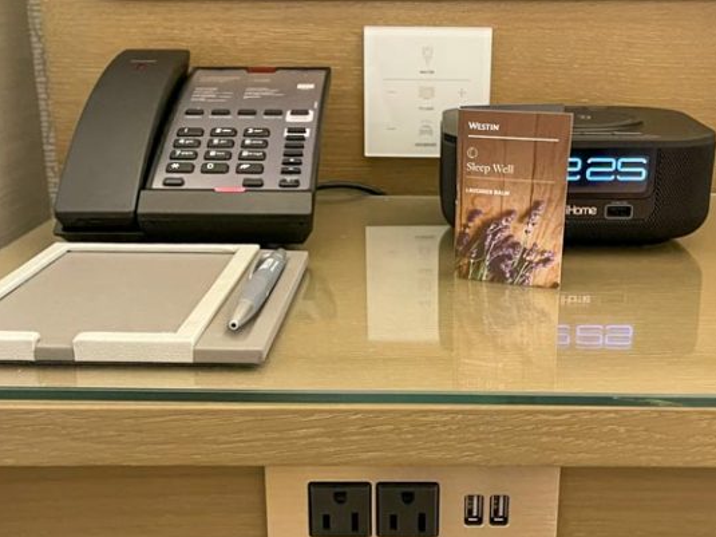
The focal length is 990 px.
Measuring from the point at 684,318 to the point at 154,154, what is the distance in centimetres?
40

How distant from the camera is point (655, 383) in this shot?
0.47 meters

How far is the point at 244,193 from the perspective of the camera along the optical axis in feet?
2.31

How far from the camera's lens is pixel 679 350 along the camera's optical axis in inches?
20.5

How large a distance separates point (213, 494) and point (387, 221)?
365mm

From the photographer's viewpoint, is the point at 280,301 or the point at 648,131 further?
the point at 648,131

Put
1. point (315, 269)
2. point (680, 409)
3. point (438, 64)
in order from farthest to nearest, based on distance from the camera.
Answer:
1. point (438, 64)
2. point (315, 269)
3. point (680, 409)

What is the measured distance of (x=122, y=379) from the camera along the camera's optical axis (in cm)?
48

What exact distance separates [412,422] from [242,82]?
1.39 ft

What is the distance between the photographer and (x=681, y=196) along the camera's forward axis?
0.70 meters

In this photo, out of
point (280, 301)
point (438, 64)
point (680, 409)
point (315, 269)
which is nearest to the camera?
point (680, 409)

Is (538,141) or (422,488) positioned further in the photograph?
(538,141)

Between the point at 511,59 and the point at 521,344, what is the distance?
44 cm

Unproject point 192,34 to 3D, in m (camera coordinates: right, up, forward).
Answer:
(-0.15, 0.21, 0.91)

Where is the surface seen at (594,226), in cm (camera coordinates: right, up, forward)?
(17, 3, 70)

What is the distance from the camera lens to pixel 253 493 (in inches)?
19.9

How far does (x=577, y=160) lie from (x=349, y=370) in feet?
0.93

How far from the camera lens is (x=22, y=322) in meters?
0.53

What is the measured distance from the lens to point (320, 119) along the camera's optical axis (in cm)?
76

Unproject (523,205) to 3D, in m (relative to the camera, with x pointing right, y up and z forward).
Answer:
(0.10, 0.04, 0.62)

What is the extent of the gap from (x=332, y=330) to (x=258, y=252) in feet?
0.39

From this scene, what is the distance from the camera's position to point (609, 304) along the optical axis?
0.61 m

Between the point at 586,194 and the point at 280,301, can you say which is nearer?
the point at 280,301
